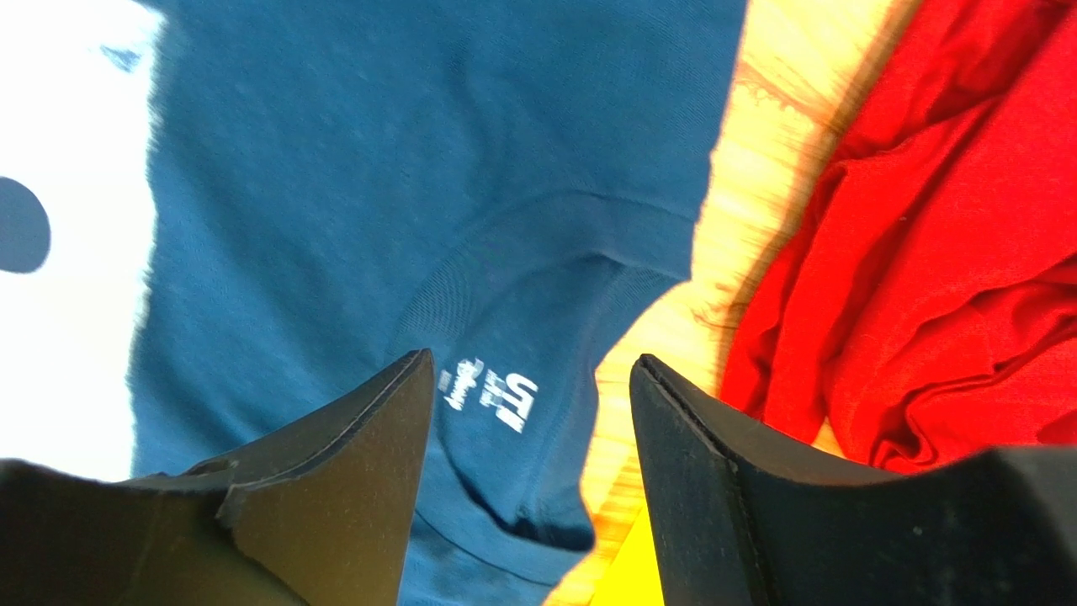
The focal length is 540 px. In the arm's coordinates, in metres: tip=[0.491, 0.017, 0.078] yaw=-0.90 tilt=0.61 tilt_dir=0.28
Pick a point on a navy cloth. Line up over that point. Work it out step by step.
Navy cloth: pixel (432, 156)
Going straight down, the gripper lands at: (492, 300)
Error right in the picture ≈ -0.019 m
Error up in the picture ≈ 0.052 m
Picture right, in the arm's axes = (cos(yaw), sin(yaw)) = (cos(-0.90), sin(-0.90)) = (0.622, -0.783)
Picture up, in the arm's axes = (-sin(yaw), cos(yaw)) = (0.783, 0.622)
Move = error right × picture right + error up × picture up = -0.019 × (0.622, -0.783) + 0.052 × (0.783, 0.622) = (0.029, 0.047) m
New position = tip + move = (0.491, 0.017) + (0.029, 0.047) = (0.520, 0.064) m
Length of the move = √(0.029² + 0.047²) = 0.055 m
Lined up to begin with (within 0.02 m)? 0.055 ≥ 0.02, so no
